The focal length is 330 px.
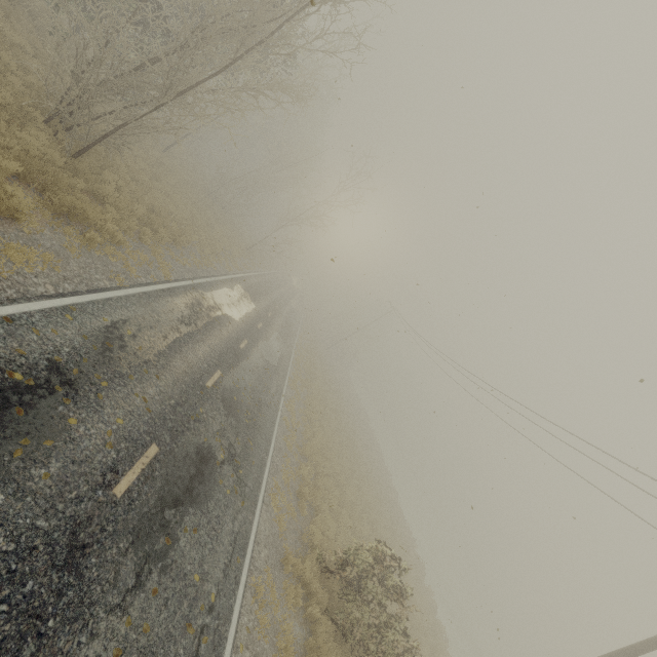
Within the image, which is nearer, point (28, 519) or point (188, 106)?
point (28, 519)

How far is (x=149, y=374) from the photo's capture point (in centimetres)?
820

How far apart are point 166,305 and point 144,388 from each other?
424 cm

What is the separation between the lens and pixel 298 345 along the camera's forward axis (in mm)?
31094

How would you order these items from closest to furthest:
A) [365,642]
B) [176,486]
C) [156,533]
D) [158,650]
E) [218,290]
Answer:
1. [158,650]
2. [156,533]
3. [176,486]
4. [365,642]
5. [218,290]

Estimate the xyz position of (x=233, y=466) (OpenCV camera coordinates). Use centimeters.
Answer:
(-273, 397, 945)

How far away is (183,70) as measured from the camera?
404 inches

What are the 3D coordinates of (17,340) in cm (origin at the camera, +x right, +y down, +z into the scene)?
(-530, 20, 560)

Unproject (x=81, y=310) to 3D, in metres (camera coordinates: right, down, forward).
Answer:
(-5.56, -0.40, 7.39)

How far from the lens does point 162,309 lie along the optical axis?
1073 cm

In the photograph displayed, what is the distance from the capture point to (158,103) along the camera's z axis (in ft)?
35.2

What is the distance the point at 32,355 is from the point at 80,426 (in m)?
1.47

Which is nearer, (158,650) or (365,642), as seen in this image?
(158,650)

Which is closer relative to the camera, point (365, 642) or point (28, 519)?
point (28, 519)

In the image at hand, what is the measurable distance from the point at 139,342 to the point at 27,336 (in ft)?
9.21

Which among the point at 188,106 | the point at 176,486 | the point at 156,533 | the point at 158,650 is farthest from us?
the point at 188,106

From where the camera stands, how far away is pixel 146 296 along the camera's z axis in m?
10.3

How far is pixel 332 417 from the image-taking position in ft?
84.3

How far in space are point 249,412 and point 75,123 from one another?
10530 mm

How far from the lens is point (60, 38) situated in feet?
32.2

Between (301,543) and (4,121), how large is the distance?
1507cm

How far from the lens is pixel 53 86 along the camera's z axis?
10203 millimetres
